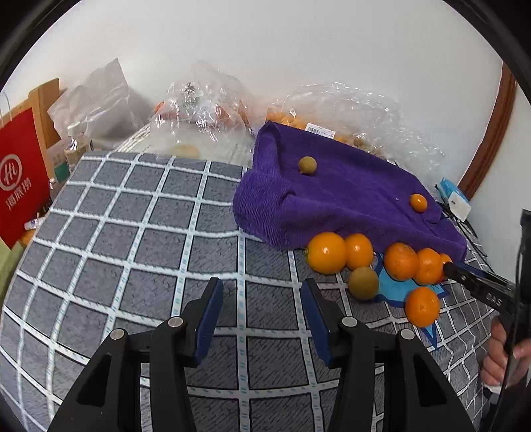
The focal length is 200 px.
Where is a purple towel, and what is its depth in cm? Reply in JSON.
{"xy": [354, 191], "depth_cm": 26.3}
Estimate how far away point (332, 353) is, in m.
0.06
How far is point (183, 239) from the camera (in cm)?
15.2
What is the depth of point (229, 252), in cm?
15.3
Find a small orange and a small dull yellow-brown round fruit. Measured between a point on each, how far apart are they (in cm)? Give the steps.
Small orange: pixel (327, 248), depth ≈ 14.9 cm
Small dull yellow-brown round fruit: pixel (364, 282), depth ≈ 14.0 cm
Offset in the image plane ≈ 4.0 cm
Depth offset = 14.9 - 14.0 = 0.9 cm
Total distance = √(offset in the image plane² + depth offset²) = √(4.0² + 0.9²) = 4.1 cm
